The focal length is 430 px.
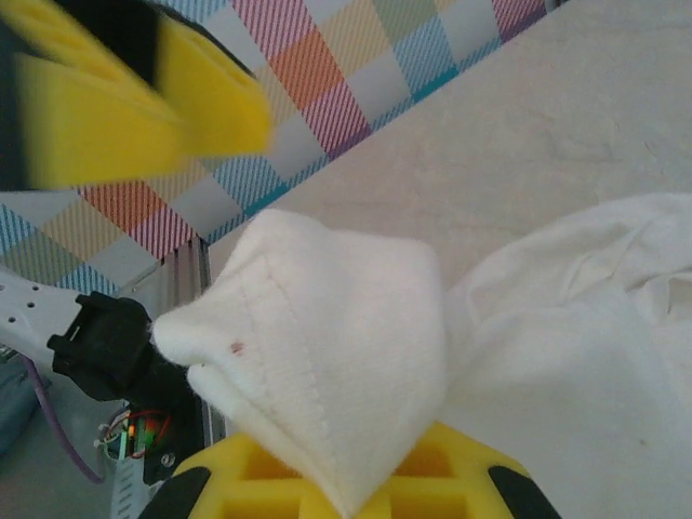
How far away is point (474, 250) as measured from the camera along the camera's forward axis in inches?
16.31

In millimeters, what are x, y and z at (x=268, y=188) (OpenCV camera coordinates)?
(-123, -123, 722)

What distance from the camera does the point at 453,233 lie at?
443 mm

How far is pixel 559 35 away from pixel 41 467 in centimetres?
88.9

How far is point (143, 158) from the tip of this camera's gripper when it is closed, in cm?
8.9

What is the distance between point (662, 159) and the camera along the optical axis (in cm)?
37.6

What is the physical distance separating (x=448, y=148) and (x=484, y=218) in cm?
14.8

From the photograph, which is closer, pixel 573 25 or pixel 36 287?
pixel 36 287

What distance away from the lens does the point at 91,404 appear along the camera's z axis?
56.3 cm

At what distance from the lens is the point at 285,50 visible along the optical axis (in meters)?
0.608

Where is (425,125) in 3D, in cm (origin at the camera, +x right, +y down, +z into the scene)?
(12.0, -19.2, 60.2)

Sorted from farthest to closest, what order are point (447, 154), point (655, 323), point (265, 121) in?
point (447, 154)
point (655, 323)
point (265, 121)

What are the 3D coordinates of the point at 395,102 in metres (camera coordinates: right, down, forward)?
(0.090, -0.264, 0.704)

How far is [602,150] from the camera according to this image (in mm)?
414

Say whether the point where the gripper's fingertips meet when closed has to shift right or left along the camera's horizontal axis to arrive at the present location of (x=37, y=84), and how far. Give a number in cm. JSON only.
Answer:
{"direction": "left", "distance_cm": 7.5}

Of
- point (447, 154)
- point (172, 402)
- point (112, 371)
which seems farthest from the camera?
point (447, 154)

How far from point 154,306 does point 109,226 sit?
151 mm

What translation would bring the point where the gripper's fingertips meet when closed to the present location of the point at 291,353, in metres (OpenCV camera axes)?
(-0.008, -0.023, -0.035)

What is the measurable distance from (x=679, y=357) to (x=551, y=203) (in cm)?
19.2

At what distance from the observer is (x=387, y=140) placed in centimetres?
62.6

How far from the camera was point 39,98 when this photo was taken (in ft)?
0.339

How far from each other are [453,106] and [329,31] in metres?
0.210

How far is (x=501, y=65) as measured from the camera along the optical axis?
605mm

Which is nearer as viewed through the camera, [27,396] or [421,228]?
[421,228]

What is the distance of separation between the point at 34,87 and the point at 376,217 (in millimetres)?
436

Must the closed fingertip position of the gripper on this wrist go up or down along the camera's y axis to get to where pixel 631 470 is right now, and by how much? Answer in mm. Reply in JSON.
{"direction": "down", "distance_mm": 80}

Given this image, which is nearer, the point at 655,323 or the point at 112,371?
the point at 655,323
